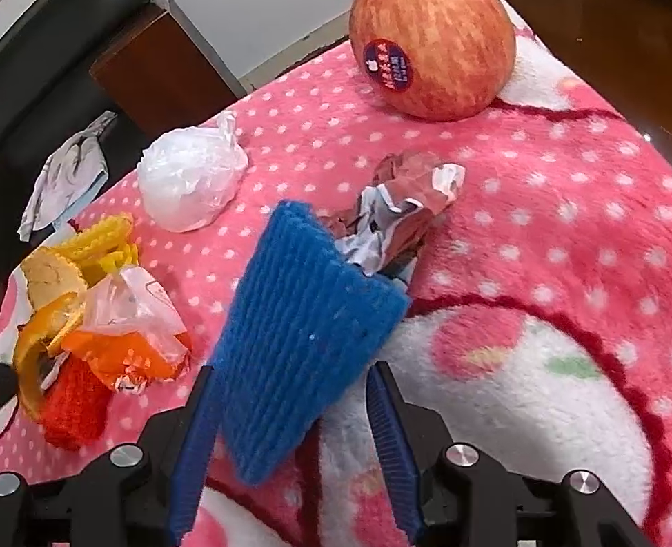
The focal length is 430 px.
Between pixel [319, 511] and pixel [99, 530], the one that lies farther from the camera is pixel [319, 511].
Along the camera's viewing axis, pixel [312, 543] is 12.2 cm out.
The distance from the camera to pixel [455, 213] is 17.0 cm.
The distance between the lens and pixel [651, 222] is 11.7 cm.
The depth gap between pixel [292, 151] and the farther pixel [14, 92] is 69.8 cm.
From pixel [99, 530] to pixel [14, 92] it is 142.4 cm.
From pixel [651, 222] to pixel [312, 543] it is 15.8 cm.
